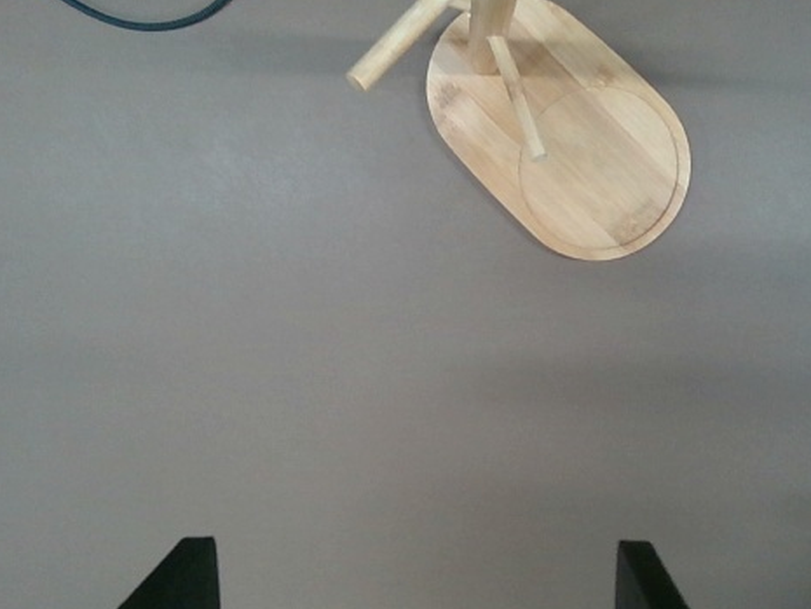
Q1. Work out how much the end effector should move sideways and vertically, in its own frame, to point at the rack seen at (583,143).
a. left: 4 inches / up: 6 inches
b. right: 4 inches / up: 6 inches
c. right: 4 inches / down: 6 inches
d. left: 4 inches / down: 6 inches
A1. b

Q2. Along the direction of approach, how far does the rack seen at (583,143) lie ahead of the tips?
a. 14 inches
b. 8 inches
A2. a

